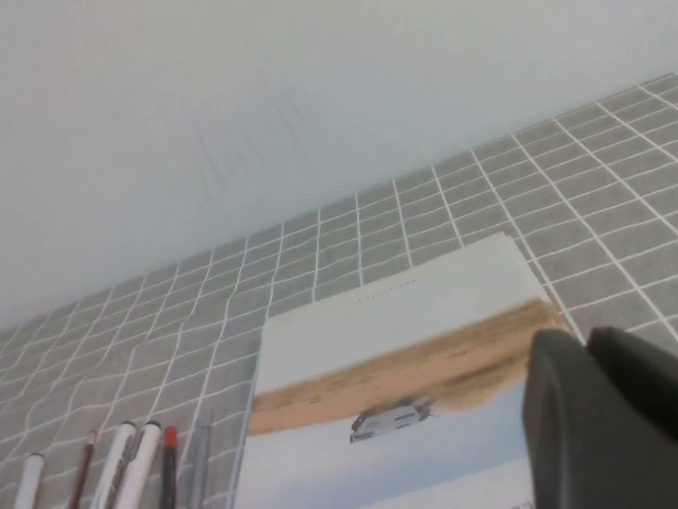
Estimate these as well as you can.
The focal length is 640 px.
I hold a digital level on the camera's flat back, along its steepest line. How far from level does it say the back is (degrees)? Approximately 65°.
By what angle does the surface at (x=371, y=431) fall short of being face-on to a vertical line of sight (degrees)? Approximately 1°.
